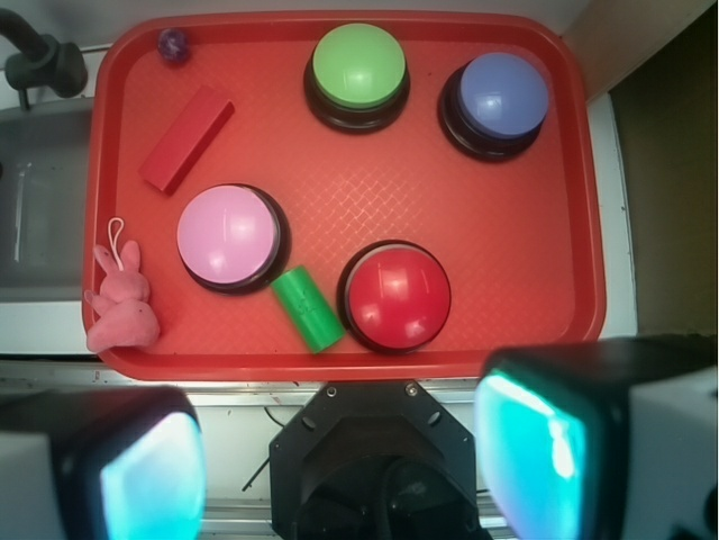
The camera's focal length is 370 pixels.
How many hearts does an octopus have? Three hearts
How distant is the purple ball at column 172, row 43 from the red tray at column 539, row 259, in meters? 0.351
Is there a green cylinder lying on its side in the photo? Yes, there is
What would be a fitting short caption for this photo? Colourful buttons on a red tray
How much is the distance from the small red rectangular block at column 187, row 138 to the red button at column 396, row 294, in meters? 0.203
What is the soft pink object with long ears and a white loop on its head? A toy rabbit
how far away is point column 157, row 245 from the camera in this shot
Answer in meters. 0.292
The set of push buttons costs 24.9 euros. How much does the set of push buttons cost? The set of push buttons costs 24.9 euros.
